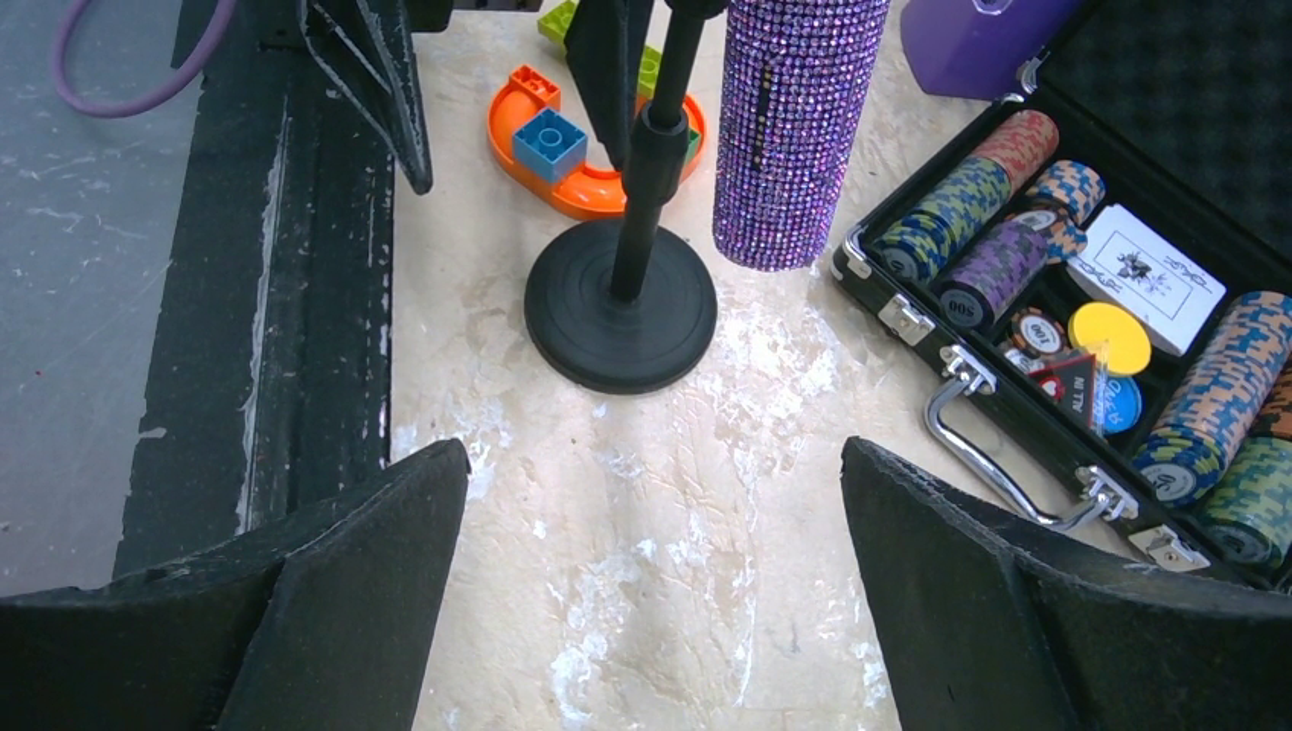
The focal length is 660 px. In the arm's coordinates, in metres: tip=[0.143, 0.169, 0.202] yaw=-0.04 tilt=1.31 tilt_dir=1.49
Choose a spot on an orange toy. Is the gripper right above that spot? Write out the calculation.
Orange toy: at (585, 197)
Where the gripper would land: (597, 616)
Offset right in the picture ≈ -0.017 m
Offset up in the picture ≈ 0.235 m
Picture right, in the arm's axes = (cos(yaw), sin(yaw)) = (cos(-0.04), sin(-0.04)) = (0.999, -0.040)
Picture up, in the arm's axes = (-sin(yaw), cos(yaw)) = (0.040, 0.999)
Move = offset right × picture right + offset up × picture up = -0.017 × (0.999, -0.040) + 0.235 × (0.040, 0.999) = (-0.008, 0.235) m
Target = tip + move = (0.143, 0.169) + (-0.008, 0.235) = (0.135, 0.404) m
Distance to move = √((-0.008)² + 0.235²) = 0.235 m
Lined up (within 0.02 m)? 0.235 ≥ 0.02, so no
